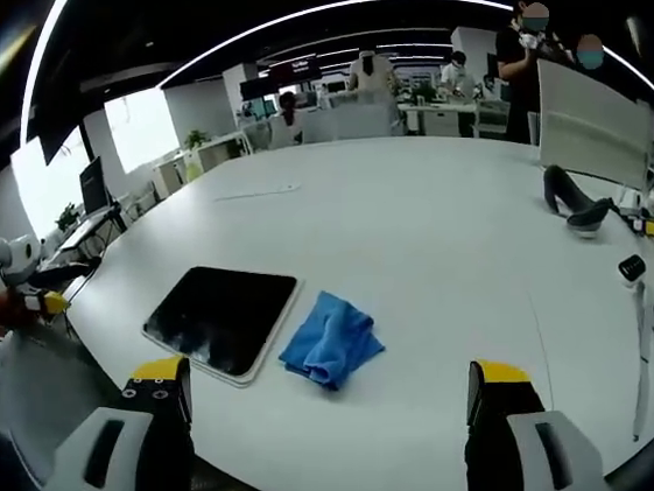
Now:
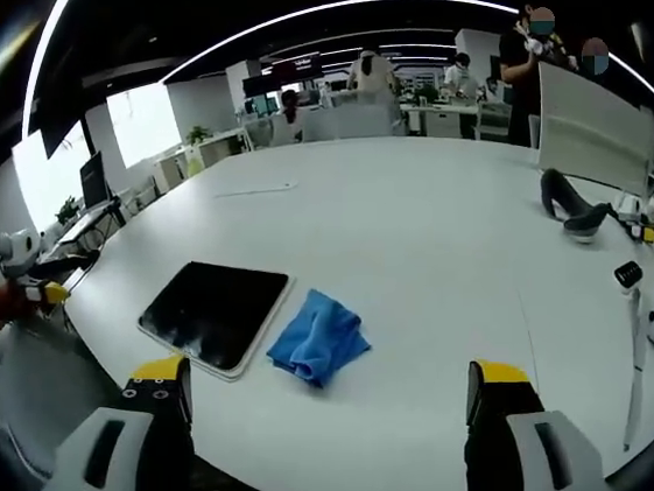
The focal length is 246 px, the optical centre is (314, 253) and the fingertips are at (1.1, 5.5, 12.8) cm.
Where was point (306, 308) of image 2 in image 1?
[316, 310]
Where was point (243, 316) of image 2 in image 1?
[251, 320]
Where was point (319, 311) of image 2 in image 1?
[332, 313]
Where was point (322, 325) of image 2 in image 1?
[335, 328]
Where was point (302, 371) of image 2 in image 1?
[317, 374]
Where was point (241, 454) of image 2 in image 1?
[248, 457]
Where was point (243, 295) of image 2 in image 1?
[250, 299]
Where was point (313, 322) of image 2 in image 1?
[325, 324]
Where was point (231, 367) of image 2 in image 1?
[242, 373]
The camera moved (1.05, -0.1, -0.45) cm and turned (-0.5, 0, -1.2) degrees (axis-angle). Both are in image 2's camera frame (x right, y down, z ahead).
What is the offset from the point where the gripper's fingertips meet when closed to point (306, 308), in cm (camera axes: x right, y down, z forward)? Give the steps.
Same point in image 1: (316, 310)
Lens distortion: small
With the camera's turn undone = (316, 310) rotated by (0.5, 0, 1.2) degrees = (315, 308)
Disparity in x = 315 − 306 = 9 px, too small to triangulate
Depth ≈ 27.9 cm
Right of the camera = (x − centre x) × depth / focal length = (306 − 314) × 27.9 / 246 = -0.9 cm
Down from the camera = (y − centre y) × depth / focal length = (308 − 253) × 27.9 / 246 = 6.2 cm
Offset = (right, down, depth) − fingertips = (-0.9, 6.2, 27.9) − (1.1, 5.5, 12.8) = (-2.0, 0.7, 15.1) cm
Between the fingers? no
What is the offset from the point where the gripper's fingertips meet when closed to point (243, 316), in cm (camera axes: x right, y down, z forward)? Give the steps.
Same point in image 1: (251, 320)
Lens distortion: small
With the camera's turn undone = (251, 320) rotated by (0.5, 0, 1.2) degrees = (250, 316)
Disparity in x = 250 − 243 = 7 px, too small to triangulate
Depth ≈ 28.9 cm
Right of the camera ≈ -8.9 cm
Down from the camera ≈ 7.8 cm
Offset = (right, down, depth) − fingertips = (-8.9, 7.8, 28.9) − (1.1, 5.5, 12.8) = (-10.0, 2.3, 16.1) cm
Between the fingers? no
